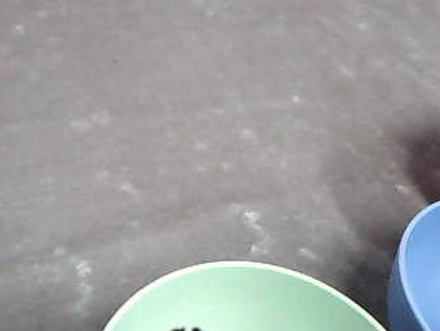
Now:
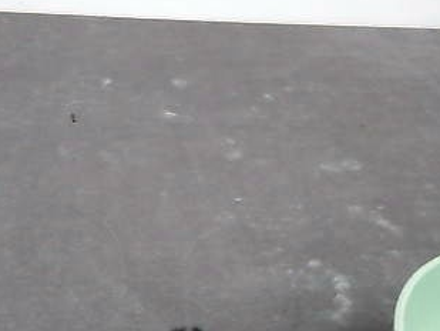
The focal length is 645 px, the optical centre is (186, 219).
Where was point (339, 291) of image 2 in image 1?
[82, 279]
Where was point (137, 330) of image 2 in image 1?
out of view
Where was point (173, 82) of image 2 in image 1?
out of view
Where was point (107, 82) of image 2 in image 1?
out of view
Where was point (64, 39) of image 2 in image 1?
out of view
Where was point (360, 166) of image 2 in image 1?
[110, 117]
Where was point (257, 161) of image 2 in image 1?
[6, 127]
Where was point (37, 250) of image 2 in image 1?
out of view
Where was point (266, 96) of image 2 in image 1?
[17, 29]
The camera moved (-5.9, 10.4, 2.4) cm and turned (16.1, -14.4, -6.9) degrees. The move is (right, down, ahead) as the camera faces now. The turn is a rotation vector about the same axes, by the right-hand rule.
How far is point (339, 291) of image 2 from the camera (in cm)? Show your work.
Match in image 1: (82, 279)
Lens distortion: small
Without the rotation = (82, 279) rotated by (-16.1, 14.4, 6.9) degrees = (226, 467)
Disparity in y = 467 − 291 = 176 px
Pixels from centre = 467 − 219 = 248 px
Depth = (focal length × move down − pixels from centre × move ahead) / disparity = (645 × 10.4 − 248 × 2.4) / 176 = (6708 − 595.2) / 176 = 6112.8 / 176 = 34.7 cm
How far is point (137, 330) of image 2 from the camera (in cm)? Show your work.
Match in image 1: out of view, so can't triangulate
Depth by eye ≈ 31.2 cm
